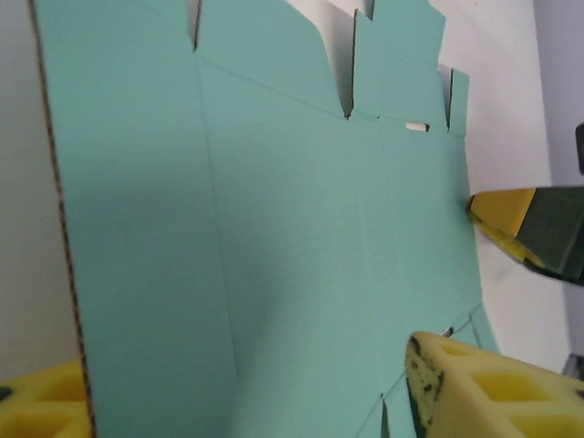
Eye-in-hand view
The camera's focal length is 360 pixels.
(1) Is the distance from the camera to pixel column 33, row 244 greater than the distance to pixel column 239, row 169?
Solution: no
(2) How far are pixel column 371, row 244 and pixel column 33, row 244 from each other in cm? A rough figure will do. Number only.
Solution: 15
(3) What's the depth of pixel column 371, row 244 in this frame in cm? A rough figure will do. Number only.
Solution: 19
(4) camera to pixel column 547, row 171 distance pls
(in cm) A rough figure will do. Number only.
Solution: 56
